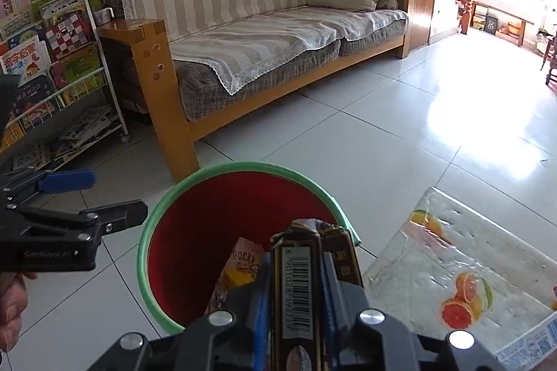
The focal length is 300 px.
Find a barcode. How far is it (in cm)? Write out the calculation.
Location: (296, 258)
Endpoints: (281, 293), (311, 292)
Size in the image = √((311 − 281)² + (293 − 292)²) = 30 px
True size ≈ 1.0 cm
Distance = focal length × true size / size in the image = 300 × 1.0 / 30 = 10.0 cm
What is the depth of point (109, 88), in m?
1.133
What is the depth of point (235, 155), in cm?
117.2
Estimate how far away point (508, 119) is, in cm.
142.1
